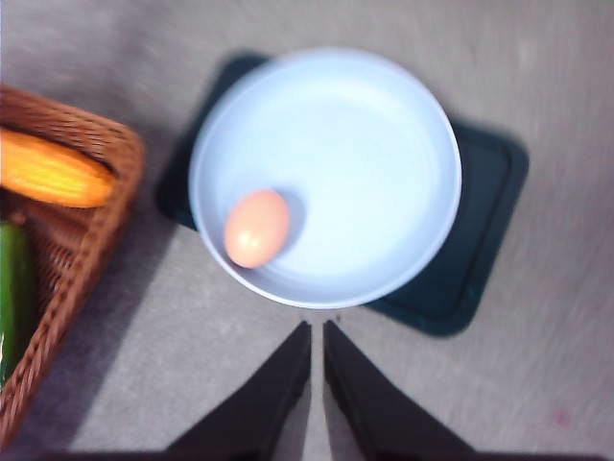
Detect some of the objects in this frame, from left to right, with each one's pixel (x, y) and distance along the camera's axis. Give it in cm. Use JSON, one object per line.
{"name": "green cucumber", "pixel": [18, 310], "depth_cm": 31.6}
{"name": "yellow corn cob", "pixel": [39, 169], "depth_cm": 32.4}
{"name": "brown wicker basket", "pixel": [72, 247], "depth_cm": 35.5}
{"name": "brown egg", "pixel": [256, 229], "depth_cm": 30.2}
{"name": "light blue plate", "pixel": [365, 159], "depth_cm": 34.5}
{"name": "black tray", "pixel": [444, 298], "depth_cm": 31.3}

